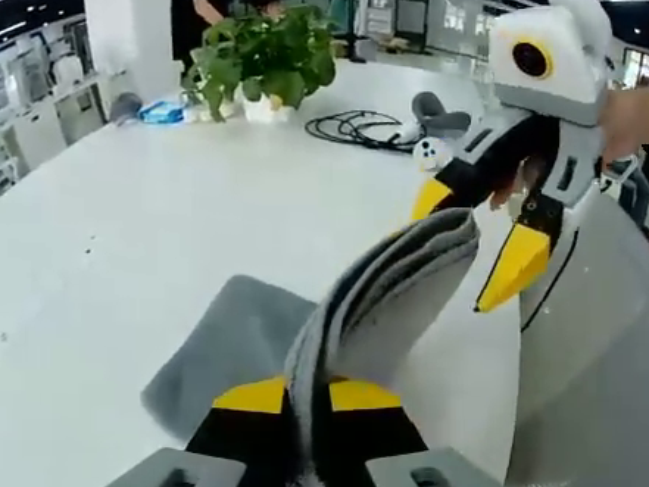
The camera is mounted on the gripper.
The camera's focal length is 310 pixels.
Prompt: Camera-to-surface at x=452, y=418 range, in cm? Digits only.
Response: 23.6

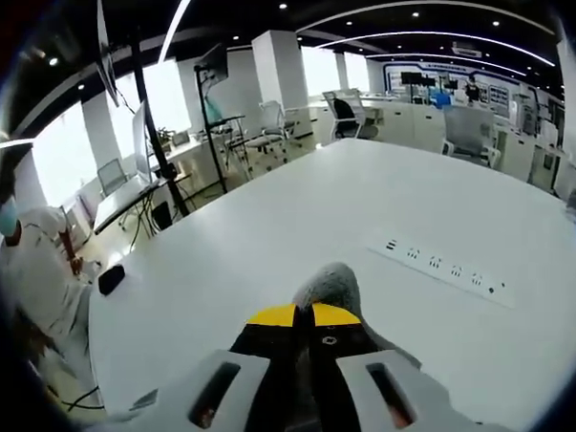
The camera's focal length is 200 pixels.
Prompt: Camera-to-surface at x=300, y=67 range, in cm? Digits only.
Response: 360.9

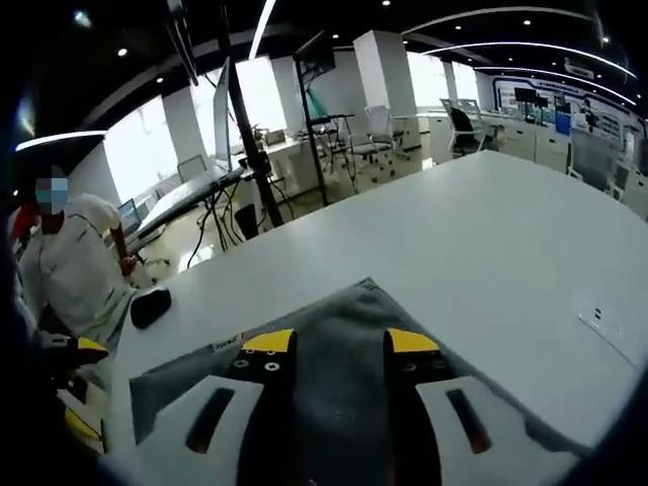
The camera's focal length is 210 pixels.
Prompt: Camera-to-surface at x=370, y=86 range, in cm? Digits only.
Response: 343.6

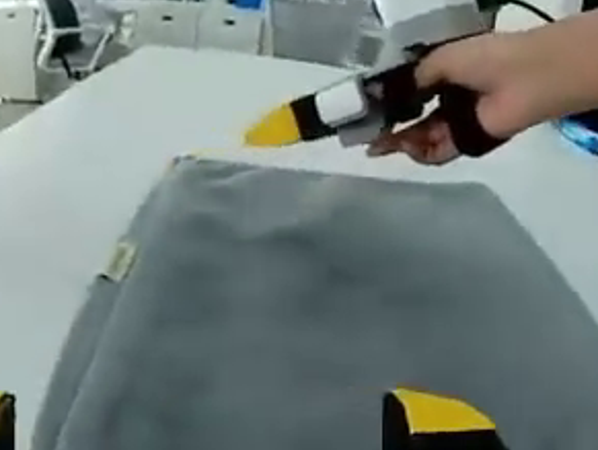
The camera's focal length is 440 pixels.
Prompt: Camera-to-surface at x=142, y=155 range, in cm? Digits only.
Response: 41.9

